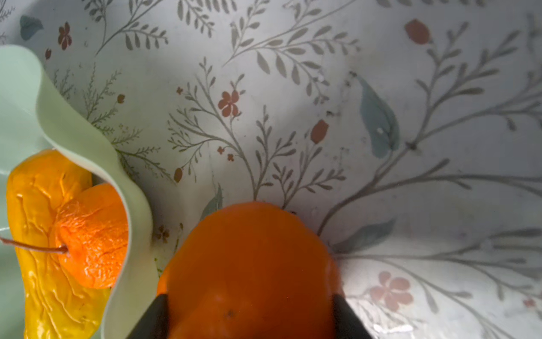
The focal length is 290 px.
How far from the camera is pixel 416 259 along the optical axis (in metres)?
0.120

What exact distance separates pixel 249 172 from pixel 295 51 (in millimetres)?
58

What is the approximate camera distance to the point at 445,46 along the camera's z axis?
10.5 centimetres

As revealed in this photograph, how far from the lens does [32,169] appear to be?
0.153 m

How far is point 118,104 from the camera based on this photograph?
17.4 cm

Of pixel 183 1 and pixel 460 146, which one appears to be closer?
pixel 460 146

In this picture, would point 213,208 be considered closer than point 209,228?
No

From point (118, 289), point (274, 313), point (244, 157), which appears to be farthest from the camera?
point (244, 157)

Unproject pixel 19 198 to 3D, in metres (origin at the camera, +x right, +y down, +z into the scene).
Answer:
(-0.138, 0.015, 0.151)

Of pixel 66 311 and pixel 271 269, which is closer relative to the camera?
pixel 271 269

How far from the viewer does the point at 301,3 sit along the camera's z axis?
0.122 metres

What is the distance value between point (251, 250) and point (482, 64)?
0.098 m

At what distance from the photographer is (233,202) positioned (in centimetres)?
15.1

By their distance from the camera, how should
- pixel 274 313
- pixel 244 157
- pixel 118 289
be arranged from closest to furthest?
1. pixel 274 313
2. pixel 118 289
3. pixel 244 157

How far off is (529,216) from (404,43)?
2.74 inches

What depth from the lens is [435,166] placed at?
4.42 inches

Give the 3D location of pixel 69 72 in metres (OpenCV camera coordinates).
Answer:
(-0.142, -0.064, 0.190)

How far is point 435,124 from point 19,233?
207 millimetres

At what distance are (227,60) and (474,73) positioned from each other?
0.334 ft

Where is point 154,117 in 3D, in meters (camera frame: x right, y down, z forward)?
(-0.069, -0.029, 0.164)

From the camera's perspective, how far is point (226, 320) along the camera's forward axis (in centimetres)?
8.0

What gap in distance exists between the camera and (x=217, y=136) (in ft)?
0.488

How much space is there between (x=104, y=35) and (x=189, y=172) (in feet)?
0.332
